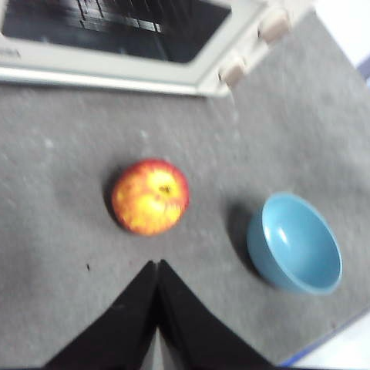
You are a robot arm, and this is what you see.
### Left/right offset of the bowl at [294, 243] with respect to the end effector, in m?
Right by 0.178 meters.

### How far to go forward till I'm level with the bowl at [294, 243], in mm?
~299 millimeters.

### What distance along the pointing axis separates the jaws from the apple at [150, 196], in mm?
~188 millimeters.

